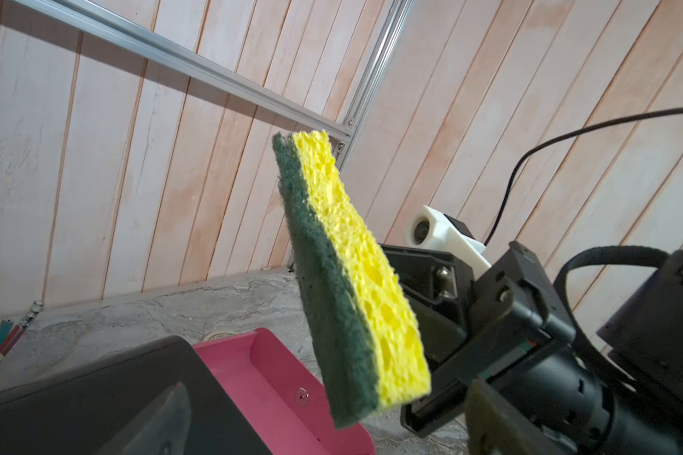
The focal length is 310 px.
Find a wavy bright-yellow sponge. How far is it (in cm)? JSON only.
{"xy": [381, 379], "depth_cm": 7.4}
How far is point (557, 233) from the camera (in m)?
0.576
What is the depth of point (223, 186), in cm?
60.1
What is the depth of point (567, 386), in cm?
12.6
